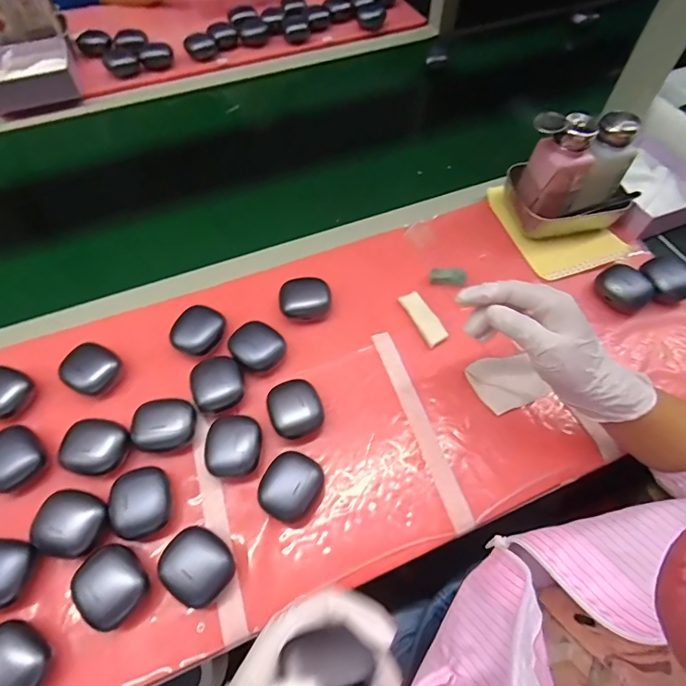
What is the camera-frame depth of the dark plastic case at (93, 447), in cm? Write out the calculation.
Opposite edges: (59, 448), (128, 448)
True size parallel to the image plane: about 6.4 cm
Size in the image = 128 - 59 = 69 px
Focal length: about 430 px
Distance = focal length * true size / size in the image = 430 * 6.4 / 69 = 39.9 cm
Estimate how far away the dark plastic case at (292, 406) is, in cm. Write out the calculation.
Opposite edges: (285, 381), (304, 437)
True size parallel to the image plane: about 5.7 cm
Size in the image = sqrt((304 - 285)^2 + (437 - 381)^2) = 59 px
Distance = focal length * true size / size in the image = 430 * 5.7 / 59 = 41.5 cm
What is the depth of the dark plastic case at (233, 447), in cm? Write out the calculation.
Opposite edges: (232, 414), (232, 478)
True size parallel to the image plane: about 5.8 cm
Size in the image = 478 - 414 = 64 px
Distance = focal length * true size / size in the image = 430 * 5.8 / 64 = 39.0 cm
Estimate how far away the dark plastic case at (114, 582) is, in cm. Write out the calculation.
Opposite edges: (81, 615), (138, 558)
True size parallel to the image plane: about 6.5 cm
Size in the image = sqrt((138 - 81)^2 + (615 - 558)^2) = 81 px
Distance = focal length * true size / size in the image = 430 * 6.5 / 81 = 34.5 cm
